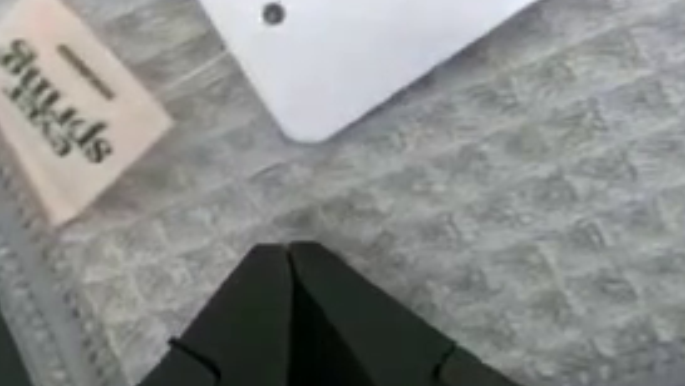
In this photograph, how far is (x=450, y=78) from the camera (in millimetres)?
112

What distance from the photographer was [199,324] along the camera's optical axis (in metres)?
0.079

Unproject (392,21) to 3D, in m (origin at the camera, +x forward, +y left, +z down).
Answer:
(0.110, -0.006, -0.023)

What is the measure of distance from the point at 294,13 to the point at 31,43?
42 mm

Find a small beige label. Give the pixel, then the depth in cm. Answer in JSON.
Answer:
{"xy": [66, 131], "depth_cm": 11.9}

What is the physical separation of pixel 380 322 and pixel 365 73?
42 millimetres

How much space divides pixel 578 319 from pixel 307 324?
43mm

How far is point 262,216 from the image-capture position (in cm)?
11.8

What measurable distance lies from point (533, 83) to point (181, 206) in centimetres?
5.2

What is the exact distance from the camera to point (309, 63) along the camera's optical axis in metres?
0.113

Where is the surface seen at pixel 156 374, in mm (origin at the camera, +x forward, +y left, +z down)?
(68, 16, 15)

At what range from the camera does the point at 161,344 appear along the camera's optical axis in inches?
4.80

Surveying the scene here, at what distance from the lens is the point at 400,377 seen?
70mm

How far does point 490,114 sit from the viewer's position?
0.112 m

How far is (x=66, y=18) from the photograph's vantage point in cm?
11.7
